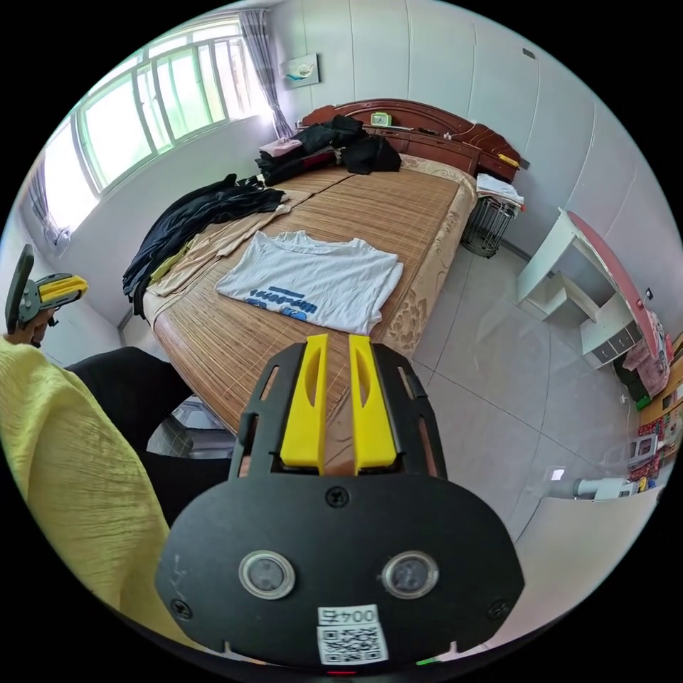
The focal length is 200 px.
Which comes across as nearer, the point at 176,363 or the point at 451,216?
the point at 176,363

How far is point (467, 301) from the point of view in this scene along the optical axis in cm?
157.7

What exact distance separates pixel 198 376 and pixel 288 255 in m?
0.67

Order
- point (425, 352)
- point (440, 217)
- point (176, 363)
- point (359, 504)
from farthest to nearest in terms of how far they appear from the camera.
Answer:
point (425, 352), point (440, 217), point (176, 363), point (359, 504)

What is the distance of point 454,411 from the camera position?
1187 mm

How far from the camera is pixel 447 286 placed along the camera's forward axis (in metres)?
1.64

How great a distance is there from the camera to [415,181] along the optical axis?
4.441 ft

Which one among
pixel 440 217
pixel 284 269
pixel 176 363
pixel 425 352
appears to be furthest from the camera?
pixel 425 352

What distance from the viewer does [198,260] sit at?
94.3 cm

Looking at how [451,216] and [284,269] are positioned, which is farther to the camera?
[451,216]

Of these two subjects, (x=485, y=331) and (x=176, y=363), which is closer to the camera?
(x=176, y=363)

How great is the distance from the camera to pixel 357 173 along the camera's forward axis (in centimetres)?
145.2

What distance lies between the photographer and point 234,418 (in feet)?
1.78

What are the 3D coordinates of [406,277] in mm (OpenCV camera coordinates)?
(274, -296, 796)

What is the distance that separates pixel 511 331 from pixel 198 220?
2.64 metres

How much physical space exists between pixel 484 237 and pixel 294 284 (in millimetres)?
2404

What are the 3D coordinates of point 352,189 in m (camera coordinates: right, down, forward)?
(0.077, -1.221, 1.261)

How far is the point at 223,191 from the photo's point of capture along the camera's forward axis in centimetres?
115.2

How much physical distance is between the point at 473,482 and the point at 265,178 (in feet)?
10.01

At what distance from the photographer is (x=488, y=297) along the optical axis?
1.59 m

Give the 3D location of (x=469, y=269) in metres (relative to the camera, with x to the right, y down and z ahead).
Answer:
(1.333, -0.808, 1.753)

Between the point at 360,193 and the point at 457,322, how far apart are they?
1.27m

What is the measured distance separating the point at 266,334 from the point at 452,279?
1.78 m
